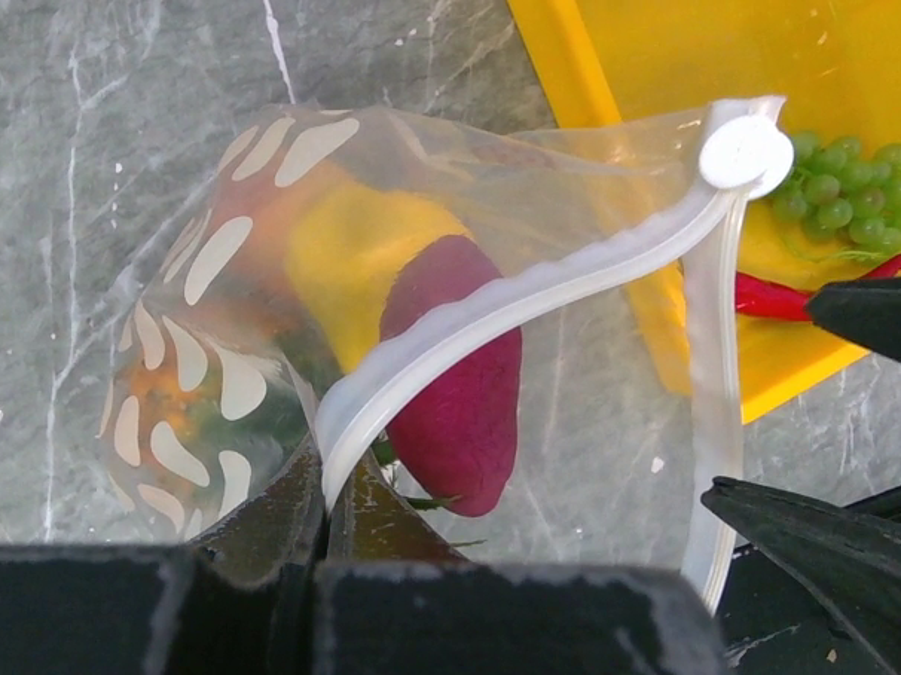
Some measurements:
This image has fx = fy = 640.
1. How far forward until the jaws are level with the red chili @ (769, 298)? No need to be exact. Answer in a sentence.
I'd say 21 centimetres.
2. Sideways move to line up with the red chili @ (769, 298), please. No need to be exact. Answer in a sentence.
My estimate is 26 centimetres right.
